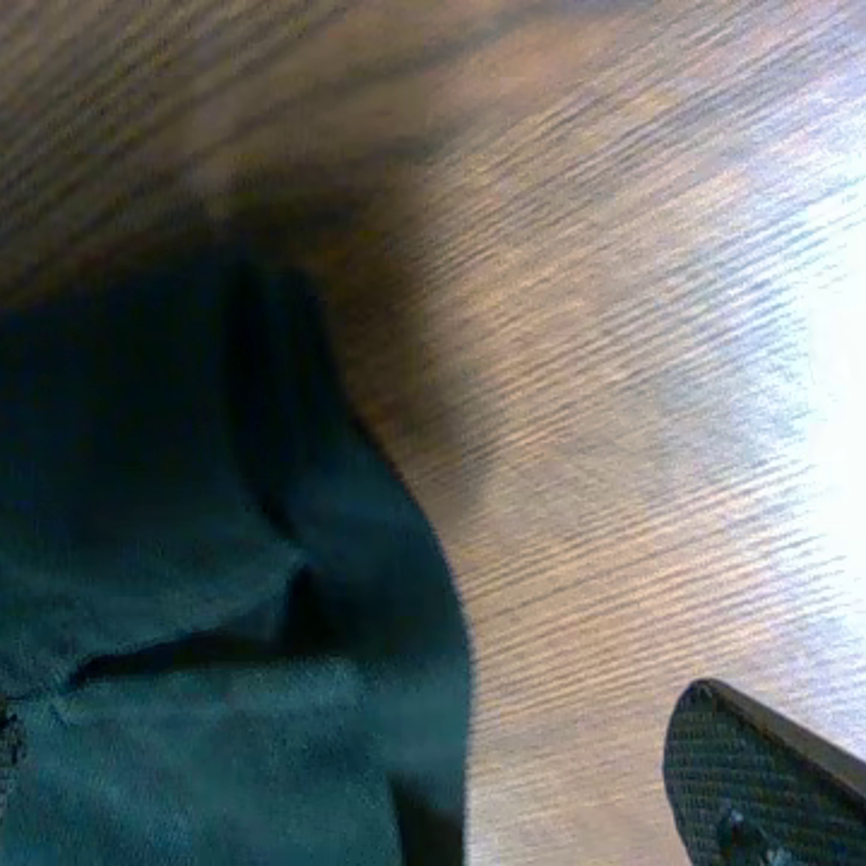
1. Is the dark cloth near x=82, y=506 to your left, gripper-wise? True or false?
True.
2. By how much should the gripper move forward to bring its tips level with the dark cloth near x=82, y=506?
About 5.0 cm.
